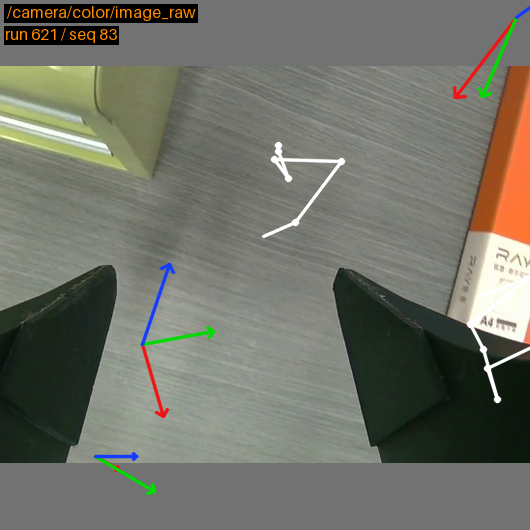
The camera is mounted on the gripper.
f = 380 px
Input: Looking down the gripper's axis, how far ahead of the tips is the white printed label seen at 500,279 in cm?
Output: Approx. 7.9 centimetres.
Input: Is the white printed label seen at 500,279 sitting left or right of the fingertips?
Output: Right.
